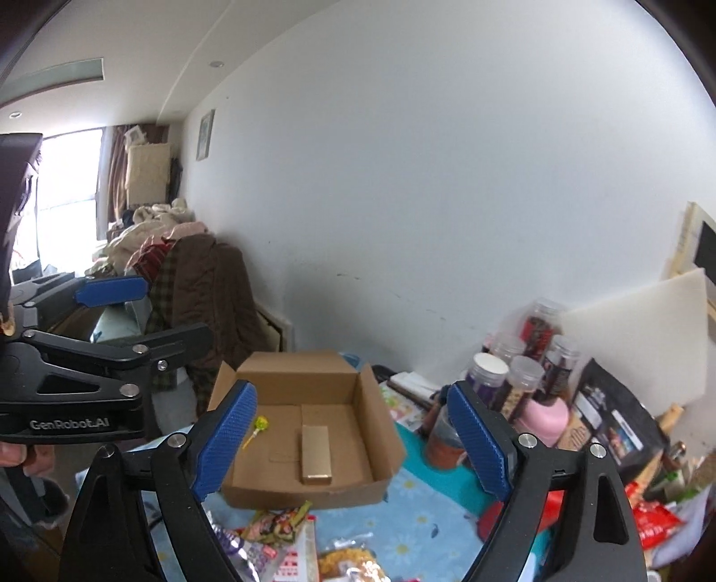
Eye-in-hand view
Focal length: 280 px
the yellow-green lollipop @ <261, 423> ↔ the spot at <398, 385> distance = 32.8 cm
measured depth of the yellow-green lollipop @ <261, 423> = 44.3 cm
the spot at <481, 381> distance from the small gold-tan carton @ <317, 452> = 27.1 cm
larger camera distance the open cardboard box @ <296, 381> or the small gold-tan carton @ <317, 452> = The open cardboard box
